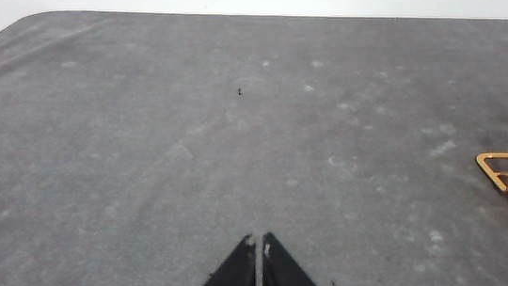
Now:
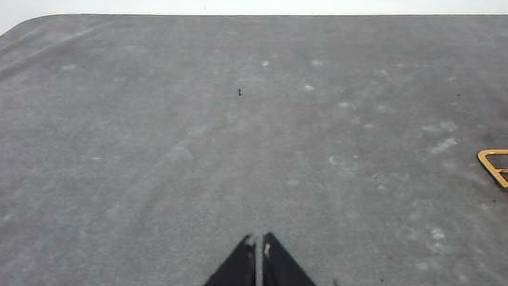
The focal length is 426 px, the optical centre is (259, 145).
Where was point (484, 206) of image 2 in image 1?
[482, 209]
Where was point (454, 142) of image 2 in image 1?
[453, 145]
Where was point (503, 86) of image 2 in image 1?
[502, 90]
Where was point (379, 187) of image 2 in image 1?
[378, 189]
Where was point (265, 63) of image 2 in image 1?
[265, 63]
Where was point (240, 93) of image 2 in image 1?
[240, 93]
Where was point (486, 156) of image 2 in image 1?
[485, 160]
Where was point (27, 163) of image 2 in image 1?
[26, 159]
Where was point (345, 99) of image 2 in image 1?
[345, 100]
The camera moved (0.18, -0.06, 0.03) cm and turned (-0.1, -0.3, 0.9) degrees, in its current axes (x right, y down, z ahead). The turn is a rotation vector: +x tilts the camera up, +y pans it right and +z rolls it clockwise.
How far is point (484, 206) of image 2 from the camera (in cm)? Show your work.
Match in image 1: (482, 209)
Lens distortion: small
With the camera's turn undone = (482, 209) rotated by (0.1, 0.3, -0.9) degrees = (486, 205)
Parallax in x = 486 - 484 = 2 px, too small to triangulate
Depth ≈ 31.4 cm
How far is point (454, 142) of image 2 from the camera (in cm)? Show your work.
Match in image 1: (453, 145)
Lens distortion: small
With the camera's turn undone = (453, 145) rotated by (0.1, 0.3, -0.9) degrees = (456, 141)
Parallax in x = 456 - 454 = 2 px, too small to triangulate
Depth ≈ 38.5 cm
